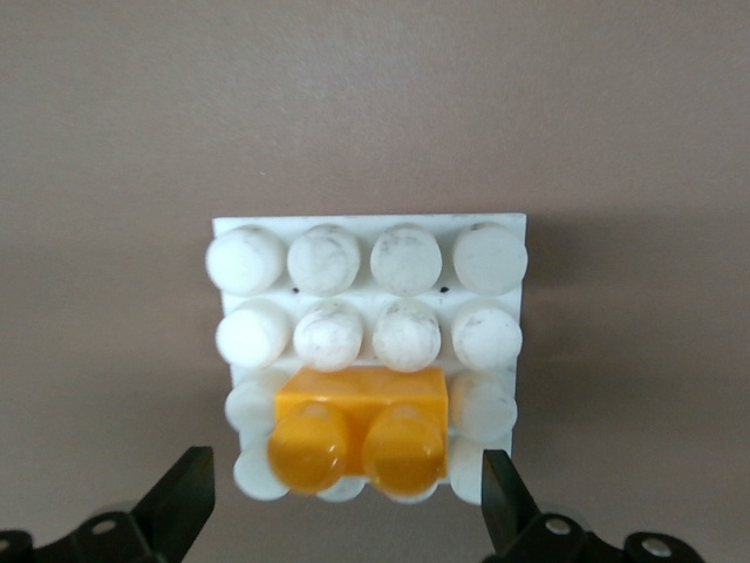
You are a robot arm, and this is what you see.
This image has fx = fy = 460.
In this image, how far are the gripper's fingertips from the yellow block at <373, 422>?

The distance separating the yellow block at <373, 422> from the fingertips is 1.8 centimeters.

